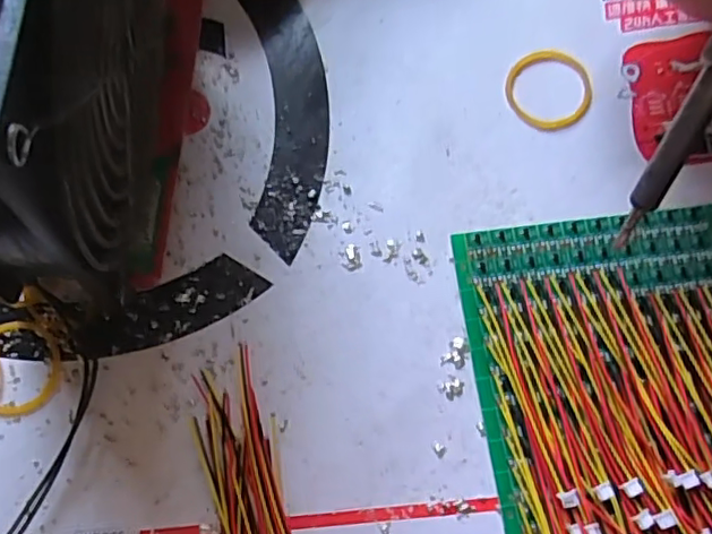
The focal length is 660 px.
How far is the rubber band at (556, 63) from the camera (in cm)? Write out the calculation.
Edge pixels: (504, 91), (593, 91)
Actual size ≈ 3.3 cm
Size in pixels = 593 - 504 = 89 px
Distance from the camera = focal length × actual size / size in pixels = 660 × 3.3 / 89 = 24.5 cm
